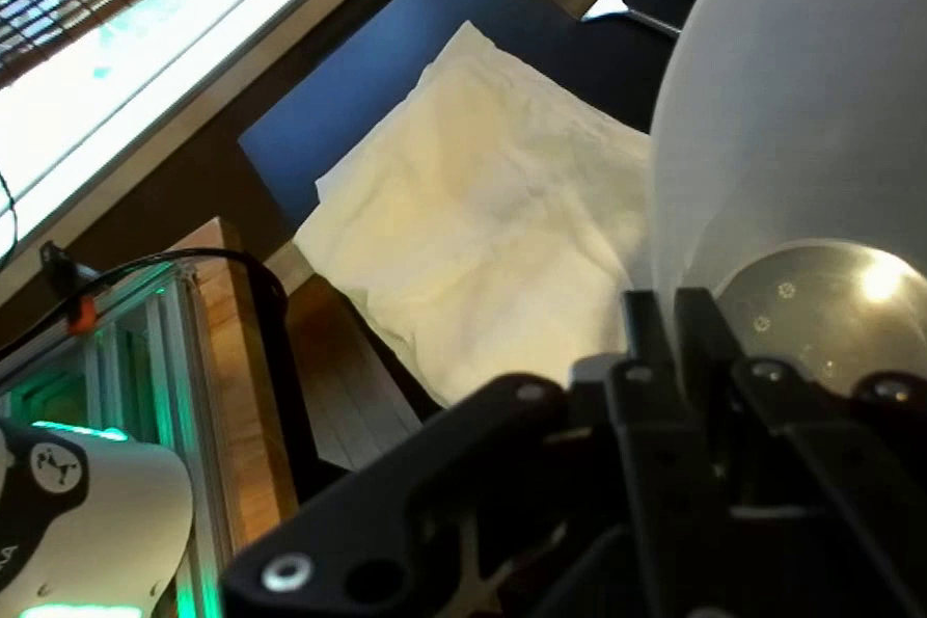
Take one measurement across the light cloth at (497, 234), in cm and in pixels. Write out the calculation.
Physical size ≈ 24.4 cm
Edge pixels: (391, 348), (608, 117)
Apparent size = √((608 - 391)² + (348 - 117)²) = 317 px
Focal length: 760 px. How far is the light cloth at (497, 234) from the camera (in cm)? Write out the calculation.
Depth = focal length · physical size / apparent size = 760 · 24.4 / 317 = 58.5 cm
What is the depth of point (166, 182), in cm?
137.5
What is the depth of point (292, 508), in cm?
60.2
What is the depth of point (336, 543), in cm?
8.8
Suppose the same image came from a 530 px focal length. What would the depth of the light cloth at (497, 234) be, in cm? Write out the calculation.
Depth = focal length · physical size / apparent size = 530 · 24.4 / 317 = 40.8 cm
